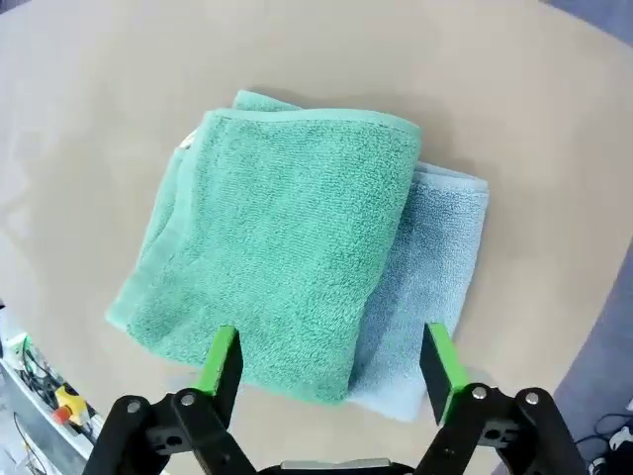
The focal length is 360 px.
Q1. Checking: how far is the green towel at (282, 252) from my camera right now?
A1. I'd estimate 0.220 m.

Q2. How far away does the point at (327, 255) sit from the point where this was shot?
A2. I'd estimate 0.204 m.

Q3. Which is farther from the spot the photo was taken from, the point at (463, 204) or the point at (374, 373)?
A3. The point at (374, 373), I'd say.

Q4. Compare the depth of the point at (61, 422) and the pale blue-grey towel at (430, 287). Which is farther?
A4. The point at (61, 422), I'd say.

